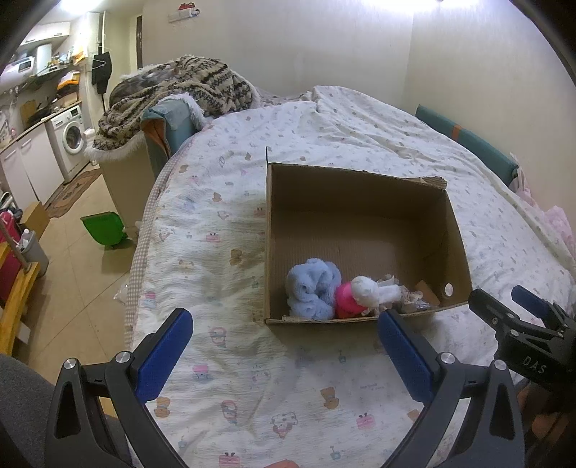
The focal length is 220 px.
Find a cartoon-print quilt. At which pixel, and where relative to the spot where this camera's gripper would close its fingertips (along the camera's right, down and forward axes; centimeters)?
(230, 259), offset (-8.3, -1.2, 20.3)

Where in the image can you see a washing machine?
(70, 139)

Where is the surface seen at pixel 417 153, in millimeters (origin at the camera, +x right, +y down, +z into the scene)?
(564, -392, 766)

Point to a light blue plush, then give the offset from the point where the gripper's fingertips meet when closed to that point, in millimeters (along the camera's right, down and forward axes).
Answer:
(313, 290), offset (32, 15, 109)

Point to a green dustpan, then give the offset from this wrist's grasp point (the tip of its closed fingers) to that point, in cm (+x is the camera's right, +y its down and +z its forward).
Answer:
(103, 227), offset (-89.0, -12.1, 68.2)

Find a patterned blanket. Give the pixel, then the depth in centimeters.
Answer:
(180, 90), 48.7 centimeters

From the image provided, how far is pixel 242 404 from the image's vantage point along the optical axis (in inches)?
7.72

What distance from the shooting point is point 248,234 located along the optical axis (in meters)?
0.369

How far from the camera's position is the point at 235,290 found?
12.00 inches

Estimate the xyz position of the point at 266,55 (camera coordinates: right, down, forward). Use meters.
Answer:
(-0.132, -1.322, 1.120)

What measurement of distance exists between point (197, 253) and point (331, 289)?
20.6 cm

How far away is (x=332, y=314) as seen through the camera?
25.9cm

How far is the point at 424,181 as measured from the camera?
339mm

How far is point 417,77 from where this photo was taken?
1160mm

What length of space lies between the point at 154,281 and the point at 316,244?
0.831 feet

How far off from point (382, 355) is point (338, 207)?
23.1 cm

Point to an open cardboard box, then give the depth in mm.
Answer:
(360, 202), 328 mm

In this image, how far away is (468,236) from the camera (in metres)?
0.414

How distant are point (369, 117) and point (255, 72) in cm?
86.0

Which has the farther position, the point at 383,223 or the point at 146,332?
the point at 383,223

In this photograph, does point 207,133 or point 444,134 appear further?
point 444,134

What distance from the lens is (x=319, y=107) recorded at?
101.8 cm

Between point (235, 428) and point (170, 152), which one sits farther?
point (170, 152)
